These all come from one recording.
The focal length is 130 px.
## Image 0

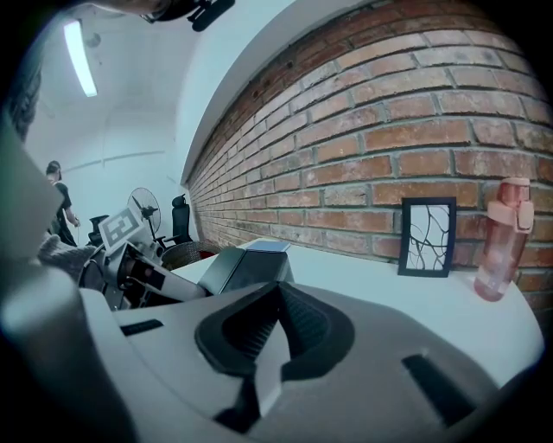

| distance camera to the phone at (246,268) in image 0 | 17.4 centimetres. |
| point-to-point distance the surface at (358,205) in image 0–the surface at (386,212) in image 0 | 6.4 centimetres. |
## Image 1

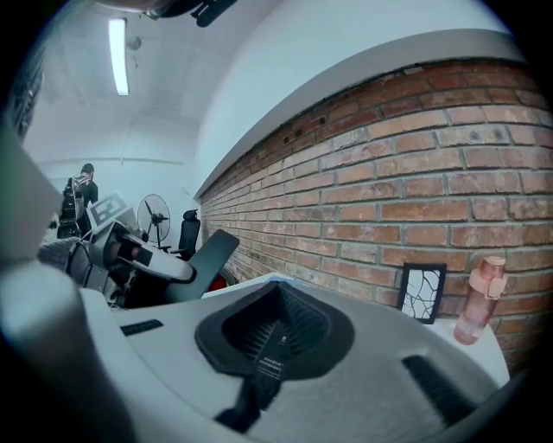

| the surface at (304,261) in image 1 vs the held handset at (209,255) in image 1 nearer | The held handset at (209,255) in image 1. |
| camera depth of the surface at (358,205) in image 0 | 27.8 centimetres. |
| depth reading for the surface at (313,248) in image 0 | 39.9 centimetres. |
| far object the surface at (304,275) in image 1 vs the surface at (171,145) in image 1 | The surface at (171,145) in image 1. |
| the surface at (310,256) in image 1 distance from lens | 47.2 centimetres. |
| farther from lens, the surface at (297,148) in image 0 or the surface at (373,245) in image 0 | The surface at (297,148) in image 0. |
